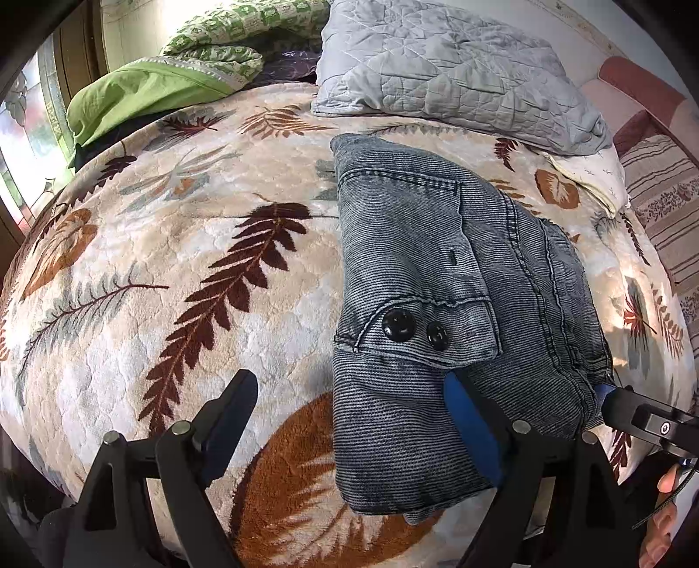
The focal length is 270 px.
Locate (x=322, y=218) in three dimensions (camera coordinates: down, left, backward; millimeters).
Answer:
(-70, 22, -220)

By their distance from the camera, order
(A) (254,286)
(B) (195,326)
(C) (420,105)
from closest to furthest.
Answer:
(B) (195,326), (A) (254,286), (C) (420,105)

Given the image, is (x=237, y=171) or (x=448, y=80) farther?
(x=448, y=80)

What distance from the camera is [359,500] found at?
8.1cm

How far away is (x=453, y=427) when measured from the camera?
88mm

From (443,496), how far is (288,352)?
0.372ft

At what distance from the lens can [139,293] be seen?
16.2 cm

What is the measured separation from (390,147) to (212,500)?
0.254 m

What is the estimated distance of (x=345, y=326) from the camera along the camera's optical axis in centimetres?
11.7

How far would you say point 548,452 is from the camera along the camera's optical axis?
5.3 centimetres

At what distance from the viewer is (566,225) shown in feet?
0.893

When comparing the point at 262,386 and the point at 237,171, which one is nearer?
the point at 262,386

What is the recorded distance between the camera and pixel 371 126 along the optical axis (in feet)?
1.175

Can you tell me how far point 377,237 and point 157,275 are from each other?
0.563 ft

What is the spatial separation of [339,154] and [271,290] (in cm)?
11.0

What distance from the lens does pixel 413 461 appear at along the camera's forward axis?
82 millimetres

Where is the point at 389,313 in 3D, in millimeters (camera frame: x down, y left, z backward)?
(5, -17, -110)

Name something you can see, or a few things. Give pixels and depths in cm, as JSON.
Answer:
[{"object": "folded pants", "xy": [454, 271], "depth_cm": 13.6}, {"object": "leaf-patterned blanket", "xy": [174, 261], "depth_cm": 18.2}]
